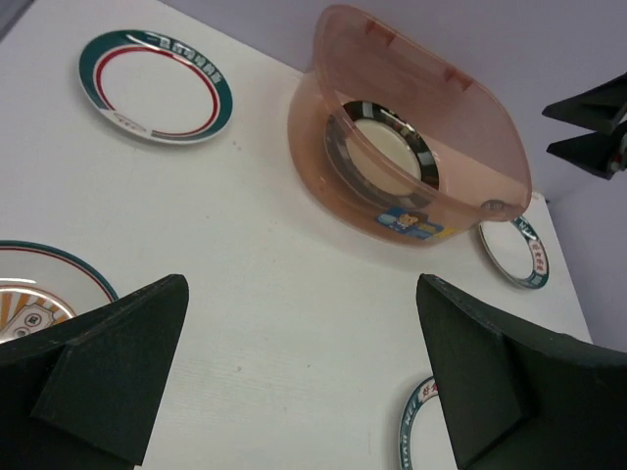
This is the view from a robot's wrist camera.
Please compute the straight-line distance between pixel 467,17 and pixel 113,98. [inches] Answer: Looks like 21.6 inches.
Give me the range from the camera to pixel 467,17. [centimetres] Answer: 61.1 centimetres from the camera.
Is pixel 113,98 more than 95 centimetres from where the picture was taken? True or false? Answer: False
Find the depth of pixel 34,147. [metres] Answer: Pixel 34,147 sits about 0.411 metres away.
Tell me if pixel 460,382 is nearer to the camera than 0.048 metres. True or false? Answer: False
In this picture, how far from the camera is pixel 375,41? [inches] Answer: It's 25.0 inches away.
